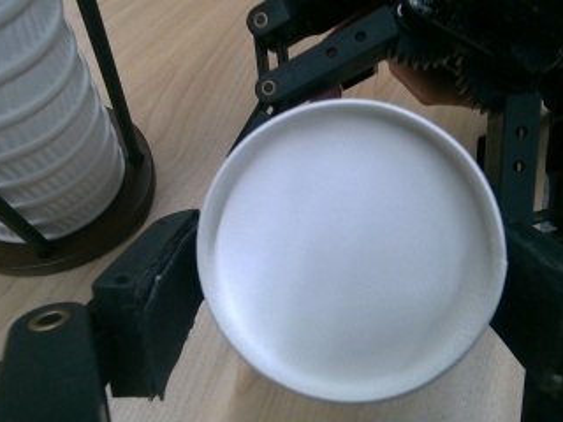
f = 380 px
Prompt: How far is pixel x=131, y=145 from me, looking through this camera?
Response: Around 20.1 centimetres.

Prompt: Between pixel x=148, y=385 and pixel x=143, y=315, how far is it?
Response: Close to 1.4 centimetres.

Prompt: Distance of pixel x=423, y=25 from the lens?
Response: I'd say 11.0 centimetres.

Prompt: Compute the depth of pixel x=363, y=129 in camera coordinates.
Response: Its depth is about 7.8 centimetres.

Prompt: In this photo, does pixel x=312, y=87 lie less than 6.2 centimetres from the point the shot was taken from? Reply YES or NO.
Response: NO.

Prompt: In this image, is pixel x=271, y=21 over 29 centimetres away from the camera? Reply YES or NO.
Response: NO.

